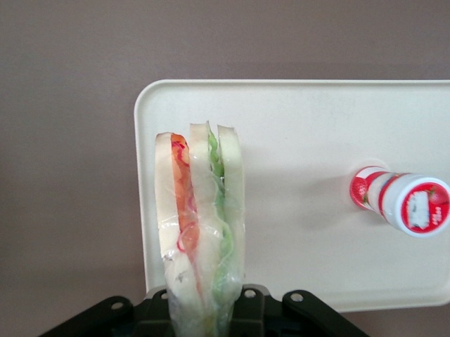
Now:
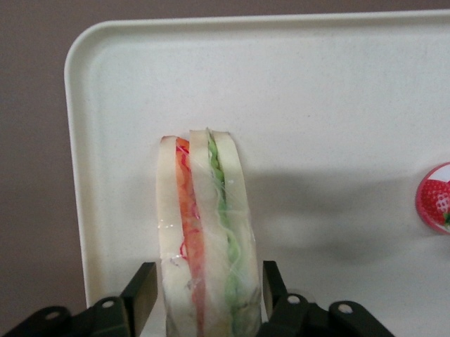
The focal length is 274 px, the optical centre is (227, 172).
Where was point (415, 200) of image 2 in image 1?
[349, 189]
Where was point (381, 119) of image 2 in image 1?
[329, 140]
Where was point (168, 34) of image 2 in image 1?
[200, 86]
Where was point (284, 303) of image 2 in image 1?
on the gripper
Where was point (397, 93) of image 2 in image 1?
[338, 125]
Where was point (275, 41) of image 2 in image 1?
[266, 92]
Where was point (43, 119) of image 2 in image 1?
[113, 138]
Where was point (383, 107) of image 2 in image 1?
[330, 133]
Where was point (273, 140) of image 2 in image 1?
[264, 153]
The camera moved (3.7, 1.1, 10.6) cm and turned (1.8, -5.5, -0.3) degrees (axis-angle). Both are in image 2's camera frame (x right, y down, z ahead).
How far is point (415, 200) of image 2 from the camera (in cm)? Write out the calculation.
Match in image 1: (349, 189)
Lens distortion: small
Without the rotation = (349, 189) rotated by (-1.8, 5.5, 0.3) degrees = (382, 199)
Shift in x = 382 - 415 = -33 px
Pixels from centre = 382 - 227 = 155 px
Depth = (focal length · move right - pixels from centre · move ahead) / shift = (274 · 3.7 - 155 · 10.6) / (-33) = (1013.8 - 1643) / (-33) = -629.2 / (-33) = 19.1 cm
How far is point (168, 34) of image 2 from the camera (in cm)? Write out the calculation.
Match in image 1: (200, 86)
Lens distortion: small
Without the rotation = (200, 86) rotated by (-1.8, 5.5, 0.3) degrees = (227, 96)
Shift in y = 96 - 34 = 62 px
Pixels from centre = 96 - 172 = -76 px
Depth = (focal length · move down - pixels from centre · move ahead) / shift = (274 · 1.1 - (-76) · 10.6) / 62 = (301.4 - (-805.6)) / 62 = 1107 / 62 = 17.9 cm
